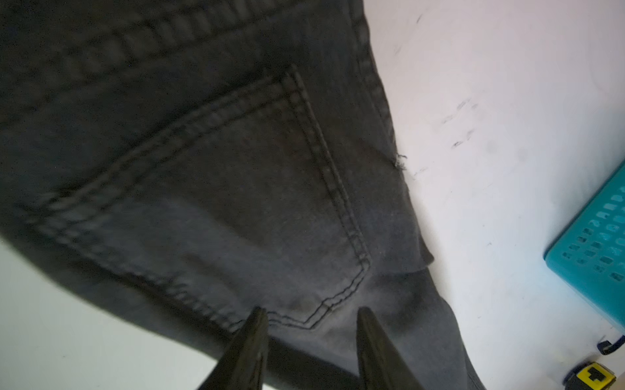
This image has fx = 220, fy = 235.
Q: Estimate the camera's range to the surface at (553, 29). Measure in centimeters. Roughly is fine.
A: 17 cm
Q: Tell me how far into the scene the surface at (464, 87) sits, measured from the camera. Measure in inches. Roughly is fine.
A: 7 in
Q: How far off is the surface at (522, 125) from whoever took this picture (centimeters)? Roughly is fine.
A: 20 cm
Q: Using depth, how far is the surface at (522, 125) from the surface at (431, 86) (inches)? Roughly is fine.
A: 4 in
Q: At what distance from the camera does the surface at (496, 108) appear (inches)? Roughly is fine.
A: 7 in
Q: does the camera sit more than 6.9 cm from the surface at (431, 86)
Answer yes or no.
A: yes
